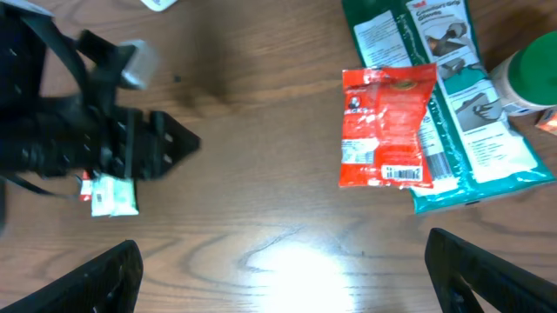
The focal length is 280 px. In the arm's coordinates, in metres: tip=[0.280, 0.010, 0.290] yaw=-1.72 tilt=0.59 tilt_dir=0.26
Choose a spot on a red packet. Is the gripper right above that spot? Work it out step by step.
Red packet: pixel (387, 92)
Where the gripper would land: (333, 203)
Error right in the picture ≈ 0.068 m
Error up in the picture ≈ 0.137 m
Picture right, in the arm's axes = (cos(yaw), sin(yaw)) = (cos(-1.72), sin(-1.72)) = (-0.149, -0.989)
Picture up, in the arm's axes = (-sin(yaw), cos(yaw)) = (0.989, -0.149)
Move = error right * picture right + error up * picture up = 0.068 * (-0.149, -0.989) + 0.137 * (0.989, -0.149) = (0.125, -0.088) m
New position = tip + move = (0.280, 0.010) + (0.125, -0.088) = (0.405, -0.078) m
Distance to move = sqrt(0.125^2 + (-0.088)^2) = 0.153 m
Lined up (within 0.02 m)? 0.153 >= 0.02, so no
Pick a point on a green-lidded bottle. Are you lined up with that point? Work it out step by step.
Green-lidded bottle: pixel (525, 75)
Where the gripper would land: (333, 203)
Error right in the picture ≈ 0.185 m
Error up in the picture ≈ 0.129 m
Picture right, in the arm's axes = (cos(yaw), sin(yaw)) = (cos(-1.72), sin(-1.72)) = (-0.149, -0.989)
Picture up, in the arm's axes = (-sin(yaw), cos(yaw)) = (0.989, -0.149)
Move = error right * picture right + error up * picture up = 0.185 * (-0.149, -0.989) + 0.129 * (0.989, -0.149) = (0.100, -0.202) m
New position = tip + move = (0.280, 0.010) + (0.100, -0.202) = (0.380, -0.192) m
Distance to move = sqrt(0.100^2 + (-0.202)^2) = 0.225 m
Lined up (within 0.02 m)? 0.225 >= 0.02, so no
